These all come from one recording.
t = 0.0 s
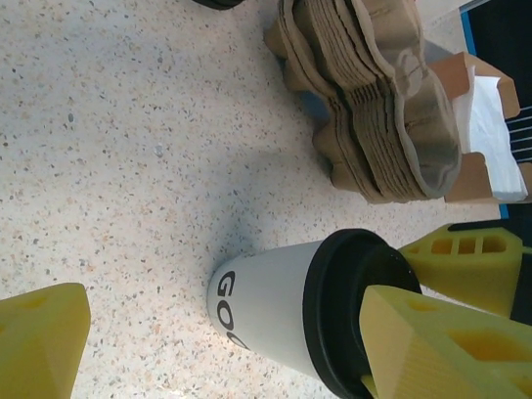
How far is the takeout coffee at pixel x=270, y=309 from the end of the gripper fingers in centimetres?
12.7
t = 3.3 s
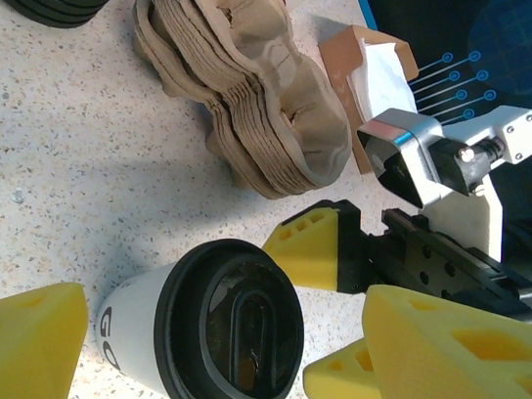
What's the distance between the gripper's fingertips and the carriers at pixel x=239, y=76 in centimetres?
21.9
